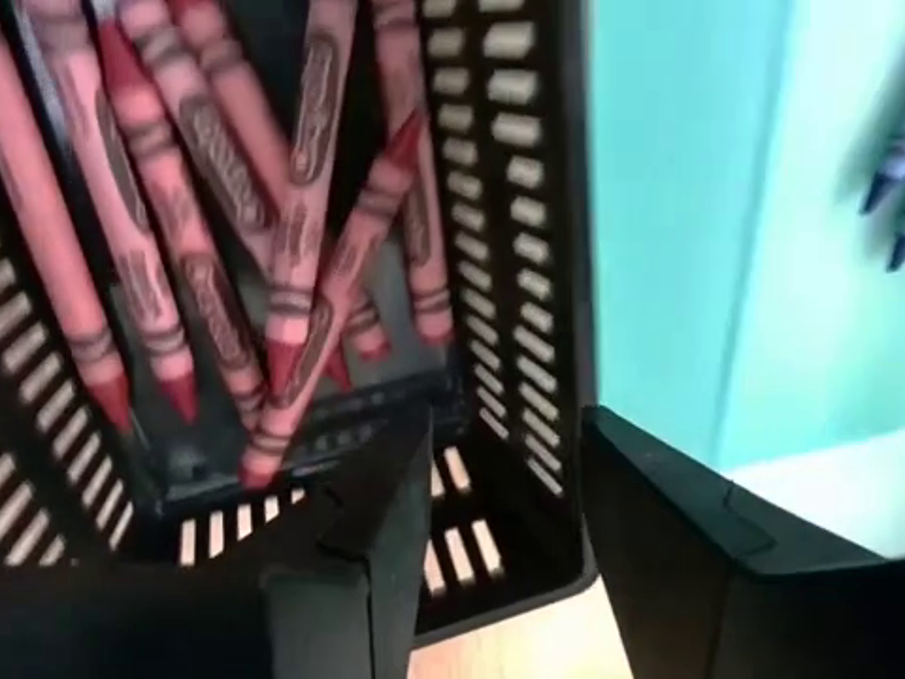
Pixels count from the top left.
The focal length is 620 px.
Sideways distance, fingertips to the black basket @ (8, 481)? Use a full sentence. Relative to the jaws, the side-to-side position of the black basket @ (8, 481) is 0.091 m left.
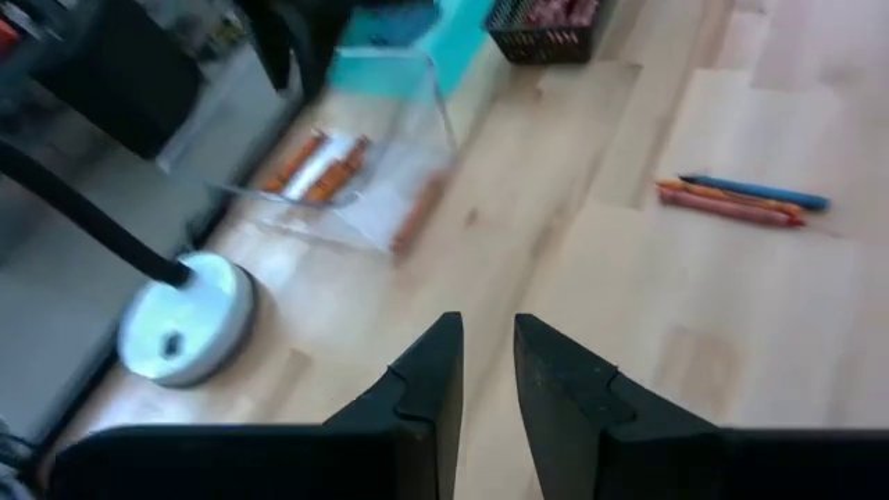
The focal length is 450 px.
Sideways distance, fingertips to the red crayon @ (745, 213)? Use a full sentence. Relative to the jaws, the side-to-side position of the red crayon @ (745, 213) is 0.193 m right.
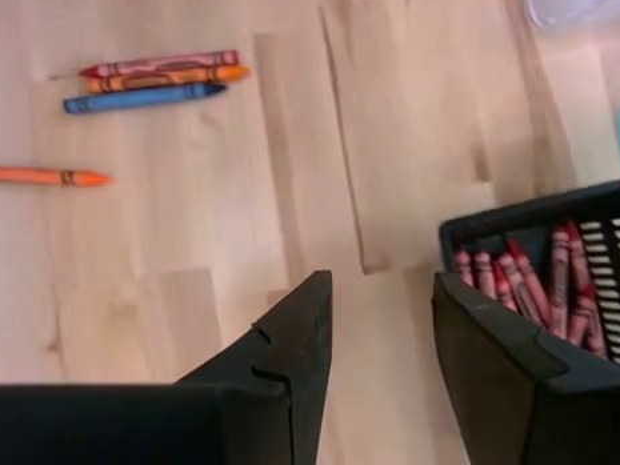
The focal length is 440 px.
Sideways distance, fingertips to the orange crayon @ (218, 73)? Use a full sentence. Relative to the jaws, the side-to-side position of the orange crayon @ (218, 73) is 0.088 m left.
